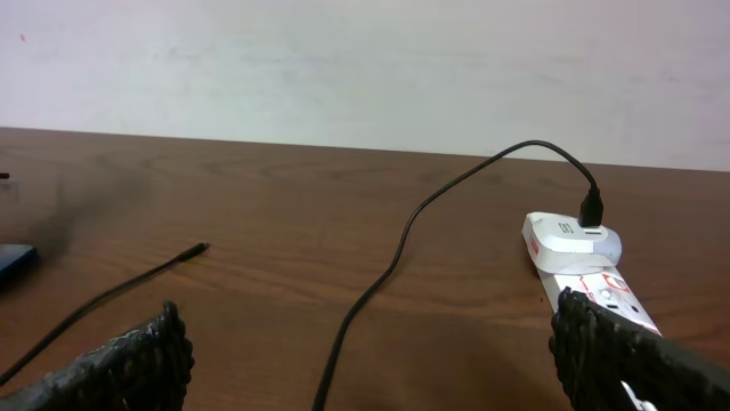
3D dist the spot at [713, 228] to the spot at [260, 66]:
62 cm
the spot at [311, 26] range from camera:
53 cm
point-to-point distance the spot at [356, 185]–the spot at [679, 184]:
44 cm
